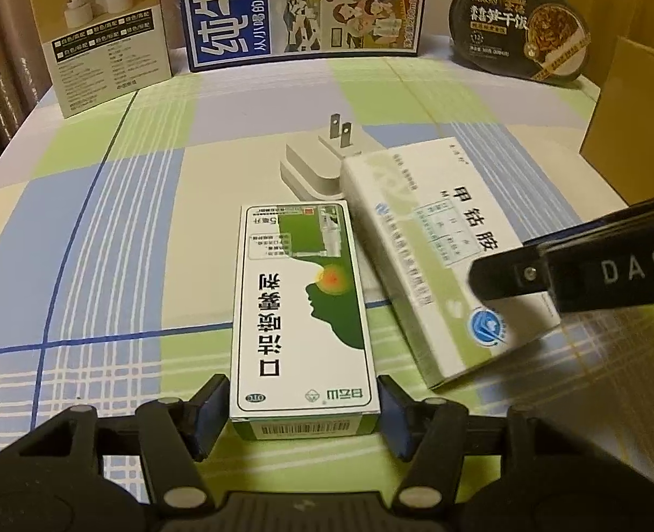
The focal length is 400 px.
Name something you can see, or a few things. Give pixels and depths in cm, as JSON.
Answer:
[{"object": "green spray box", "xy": [303, 315], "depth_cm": 15.6}, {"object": "checked tablecloth", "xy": [107, 245], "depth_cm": 22.5}, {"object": "charger plug", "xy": [317, 169], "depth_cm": 23.2}]

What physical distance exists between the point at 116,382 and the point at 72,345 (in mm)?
37

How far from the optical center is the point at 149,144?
300mm

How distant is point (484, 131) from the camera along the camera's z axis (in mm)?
332

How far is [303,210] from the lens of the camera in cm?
19.3

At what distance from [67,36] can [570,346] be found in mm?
480

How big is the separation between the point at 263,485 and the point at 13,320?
0.176 m

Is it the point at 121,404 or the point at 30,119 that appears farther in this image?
the point at 30,119

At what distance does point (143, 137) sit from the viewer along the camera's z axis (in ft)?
1.008

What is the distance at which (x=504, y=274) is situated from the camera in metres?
0.131

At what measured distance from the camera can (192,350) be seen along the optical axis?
7.18 inches

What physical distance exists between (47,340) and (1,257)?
0.319ft

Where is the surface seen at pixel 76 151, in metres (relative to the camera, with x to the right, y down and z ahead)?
(-0.221, -0.105, 0.297)

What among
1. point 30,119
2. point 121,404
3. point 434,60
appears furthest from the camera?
point 434,60

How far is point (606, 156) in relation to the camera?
28.9 centimetres

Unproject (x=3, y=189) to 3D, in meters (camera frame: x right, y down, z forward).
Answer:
(-0.281, -0.072, 0.263)

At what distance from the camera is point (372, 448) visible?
0.508ft

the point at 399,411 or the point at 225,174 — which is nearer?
the point at 399,411
